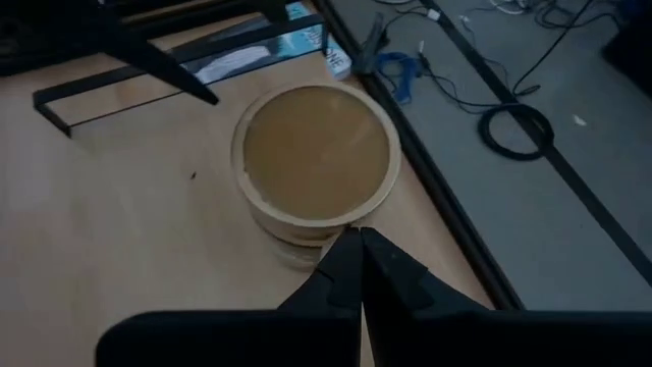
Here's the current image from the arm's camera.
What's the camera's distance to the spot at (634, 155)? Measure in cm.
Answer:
139 cm
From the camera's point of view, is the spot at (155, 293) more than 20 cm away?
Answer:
Yep
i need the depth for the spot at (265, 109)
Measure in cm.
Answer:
13 cm
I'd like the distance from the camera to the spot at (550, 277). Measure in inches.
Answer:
46 in
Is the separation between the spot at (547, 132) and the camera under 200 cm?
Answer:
Yep
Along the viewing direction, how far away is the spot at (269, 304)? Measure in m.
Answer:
0.33 m
